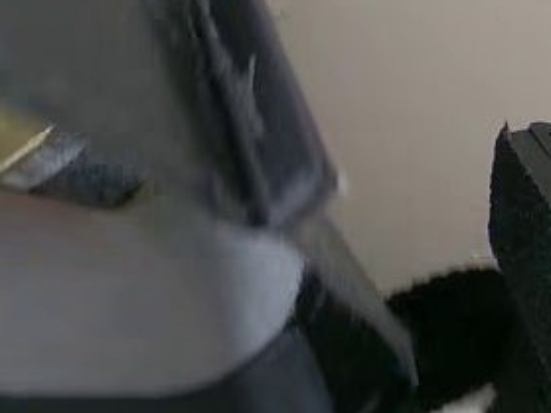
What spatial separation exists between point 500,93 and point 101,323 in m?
0.103

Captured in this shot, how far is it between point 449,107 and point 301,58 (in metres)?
0.042

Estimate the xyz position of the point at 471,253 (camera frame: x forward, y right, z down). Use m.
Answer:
(0.166, 0.041, 0.010)

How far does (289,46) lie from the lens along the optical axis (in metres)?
0.196

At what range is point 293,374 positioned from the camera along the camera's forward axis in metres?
0.166

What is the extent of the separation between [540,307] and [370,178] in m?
0.083

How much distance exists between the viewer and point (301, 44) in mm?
194

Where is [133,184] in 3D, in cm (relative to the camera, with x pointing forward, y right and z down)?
(20.2, -3.7, -0.6)

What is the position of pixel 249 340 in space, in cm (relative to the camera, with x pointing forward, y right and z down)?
(17.8, -0.6, 2.9)

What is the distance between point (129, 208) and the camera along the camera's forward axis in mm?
207

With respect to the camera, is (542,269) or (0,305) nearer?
(542,269)

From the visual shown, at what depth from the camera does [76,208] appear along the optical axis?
0.202 metres

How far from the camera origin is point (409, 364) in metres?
0.152

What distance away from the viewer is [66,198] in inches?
7.64

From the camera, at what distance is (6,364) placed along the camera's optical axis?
0.163 meters

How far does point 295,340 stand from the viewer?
6.60 inches

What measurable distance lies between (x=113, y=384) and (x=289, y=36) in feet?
0.304

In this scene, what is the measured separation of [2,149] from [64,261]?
33 mm

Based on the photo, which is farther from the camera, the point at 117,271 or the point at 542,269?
the point at 117,271
